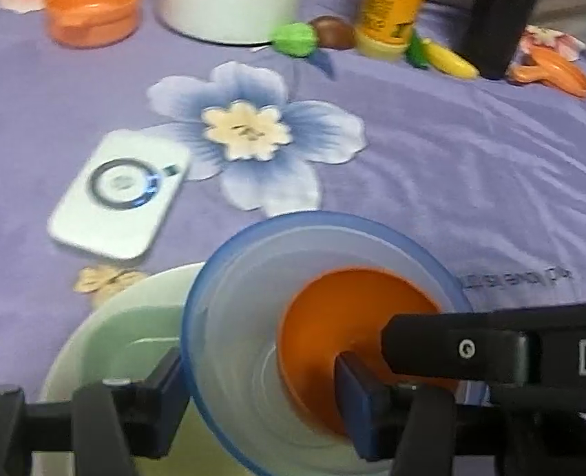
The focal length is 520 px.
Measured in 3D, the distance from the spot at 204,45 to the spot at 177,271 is 26.3 cm.
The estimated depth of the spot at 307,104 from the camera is 40.9 cm.
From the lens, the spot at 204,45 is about 43.8 cm away.
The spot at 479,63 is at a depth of 51.3 cm.
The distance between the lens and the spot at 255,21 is 43.6 cm.
